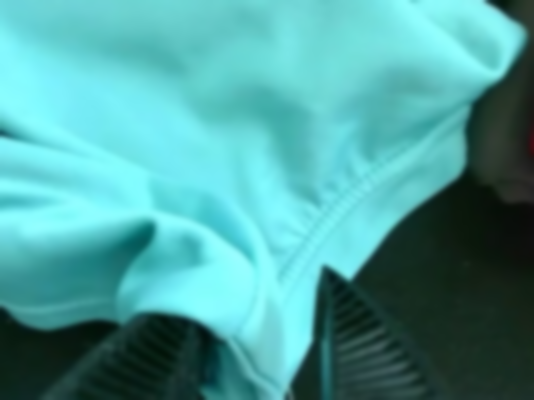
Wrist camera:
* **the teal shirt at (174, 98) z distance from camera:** 6.6 inches
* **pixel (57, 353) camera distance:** 7.1 inches
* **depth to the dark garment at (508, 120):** 6.9 inches
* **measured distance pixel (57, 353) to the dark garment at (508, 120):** 7.4 inches
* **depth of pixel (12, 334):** 7.0 inches
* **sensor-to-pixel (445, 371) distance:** 8.2 inches
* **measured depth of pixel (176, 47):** 6.4 inches
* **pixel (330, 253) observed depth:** 6.9 inches
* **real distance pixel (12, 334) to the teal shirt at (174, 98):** 4.2 inches
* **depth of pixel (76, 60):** 6.4 inches
